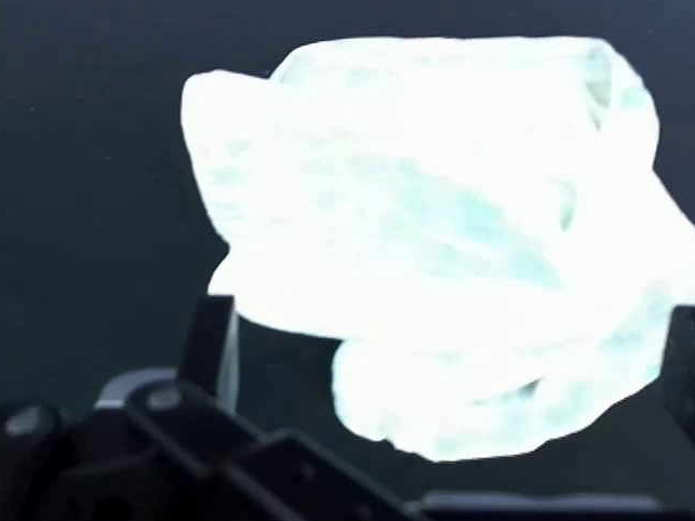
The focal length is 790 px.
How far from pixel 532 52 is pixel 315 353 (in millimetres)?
176

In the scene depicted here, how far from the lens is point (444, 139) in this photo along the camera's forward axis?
0.316 m

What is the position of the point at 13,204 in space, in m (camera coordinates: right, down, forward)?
(-0.171, -0.029, 0.397)

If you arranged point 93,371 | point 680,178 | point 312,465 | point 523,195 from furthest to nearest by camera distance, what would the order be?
point 93,371
point 680,178
point 523,195
point 312,465

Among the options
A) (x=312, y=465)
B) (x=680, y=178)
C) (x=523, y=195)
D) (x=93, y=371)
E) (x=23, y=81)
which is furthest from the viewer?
(x=93, y=371)

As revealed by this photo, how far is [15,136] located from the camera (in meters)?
0.382

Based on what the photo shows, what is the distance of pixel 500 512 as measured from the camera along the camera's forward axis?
98mm

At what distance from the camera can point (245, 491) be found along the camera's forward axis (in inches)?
3.51

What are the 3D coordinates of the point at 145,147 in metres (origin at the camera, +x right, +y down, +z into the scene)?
(-0.097, -0.054, 0.373)

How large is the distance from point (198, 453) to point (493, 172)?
0.230m

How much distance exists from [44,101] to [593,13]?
250 millimetres

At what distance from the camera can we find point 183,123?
1.097ft

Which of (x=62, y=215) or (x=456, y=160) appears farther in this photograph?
(x=62, y=215)

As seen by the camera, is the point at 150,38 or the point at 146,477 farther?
the point at 150,38

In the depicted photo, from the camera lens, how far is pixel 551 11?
320 mm

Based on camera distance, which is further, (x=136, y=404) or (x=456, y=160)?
(x=456, y=160)

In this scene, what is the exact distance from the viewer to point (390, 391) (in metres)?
0.347

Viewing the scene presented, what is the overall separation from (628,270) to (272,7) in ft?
0.599

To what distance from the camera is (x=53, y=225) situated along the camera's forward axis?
0.397 meters

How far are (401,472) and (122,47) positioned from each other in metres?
0.253

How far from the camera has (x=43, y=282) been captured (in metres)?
0.411

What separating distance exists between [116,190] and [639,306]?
243mm

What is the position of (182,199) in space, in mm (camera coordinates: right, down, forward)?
(-81, -30, 380)
